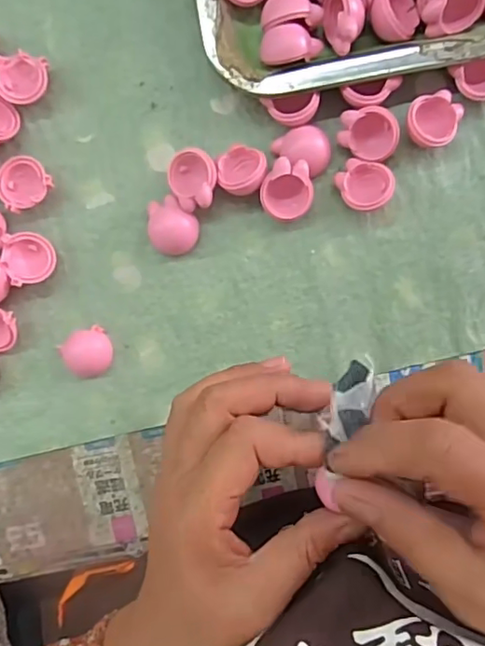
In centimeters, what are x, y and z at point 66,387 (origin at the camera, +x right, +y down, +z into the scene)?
(-10.7, 4.0, 35.2)

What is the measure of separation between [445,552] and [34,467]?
0.829 ft

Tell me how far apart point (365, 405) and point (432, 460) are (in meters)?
0.049

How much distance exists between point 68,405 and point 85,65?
20.2cm

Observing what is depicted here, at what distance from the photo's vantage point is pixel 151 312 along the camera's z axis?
34.4cm

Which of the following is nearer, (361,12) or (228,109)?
(361,12)

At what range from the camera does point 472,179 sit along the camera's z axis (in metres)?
0.324

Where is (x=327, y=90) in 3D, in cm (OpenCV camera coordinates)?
(4.8, -13.0, 31.7)

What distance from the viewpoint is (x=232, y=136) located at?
33.6 centimetres

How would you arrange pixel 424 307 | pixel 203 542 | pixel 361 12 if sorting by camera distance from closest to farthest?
pixel 203 542, pixel 361 12, pixel 424 307

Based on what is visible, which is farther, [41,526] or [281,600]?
[41,526]

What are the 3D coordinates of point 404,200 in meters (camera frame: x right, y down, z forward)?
(0.096, -0.072, 0.330)

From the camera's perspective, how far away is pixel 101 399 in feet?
1.152

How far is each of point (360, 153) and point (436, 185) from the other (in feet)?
0.161

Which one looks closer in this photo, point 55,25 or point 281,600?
point 281,600

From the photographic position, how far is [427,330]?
33.1 cm

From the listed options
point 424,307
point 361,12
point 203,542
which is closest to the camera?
point 203,542

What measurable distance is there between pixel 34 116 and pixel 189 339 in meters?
0.161

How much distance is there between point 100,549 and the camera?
360mm

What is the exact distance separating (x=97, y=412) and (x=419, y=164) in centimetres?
24.4

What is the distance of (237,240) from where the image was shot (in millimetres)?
339

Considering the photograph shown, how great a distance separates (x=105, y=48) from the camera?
338 mm

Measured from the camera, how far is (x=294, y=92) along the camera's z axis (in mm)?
312
